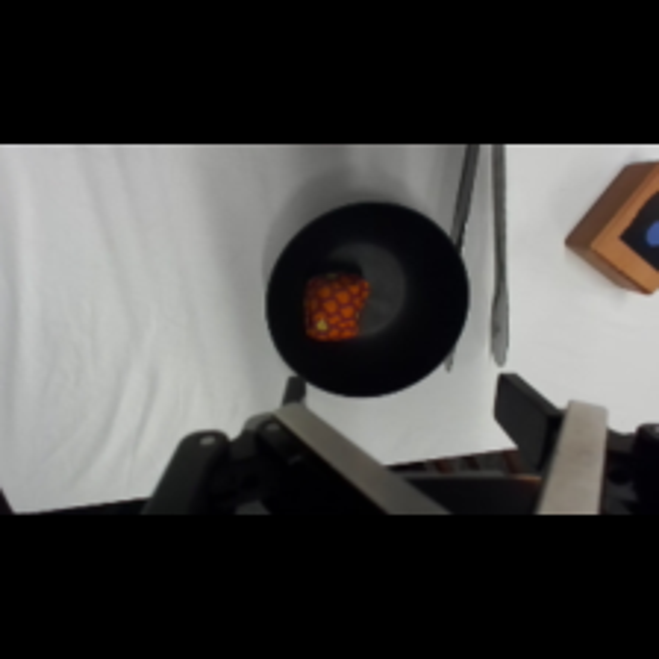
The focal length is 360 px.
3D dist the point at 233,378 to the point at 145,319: 106 mm
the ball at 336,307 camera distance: 333 mm
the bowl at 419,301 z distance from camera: 353 mm
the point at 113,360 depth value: 369 mm
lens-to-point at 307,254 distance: 325 mm
